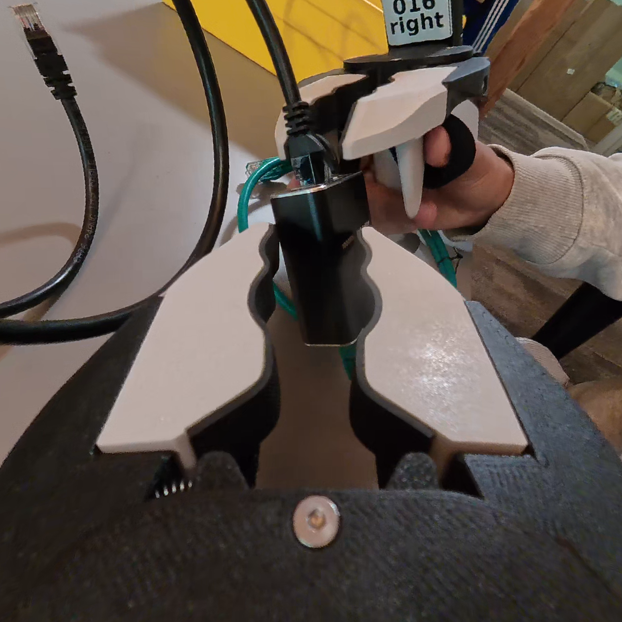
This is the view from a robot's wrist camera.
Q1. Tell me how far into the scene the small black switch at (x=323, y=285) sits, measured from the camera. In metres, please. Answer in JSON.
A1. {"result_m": 0.134}

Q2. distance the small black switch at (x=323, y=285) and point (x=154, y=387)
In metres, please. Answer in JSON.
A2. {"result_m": 0.072}

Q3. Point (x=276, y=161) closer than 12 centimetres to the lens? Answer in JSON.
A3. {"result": false}

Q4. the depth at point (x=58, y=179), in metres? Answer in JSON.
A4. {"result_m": 0.207}

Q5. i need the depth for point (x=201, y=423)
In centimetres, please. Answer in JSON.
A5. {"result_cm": 7.0}

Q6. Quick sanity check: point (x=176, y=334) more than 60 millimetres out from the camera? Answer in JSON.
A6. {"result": true}

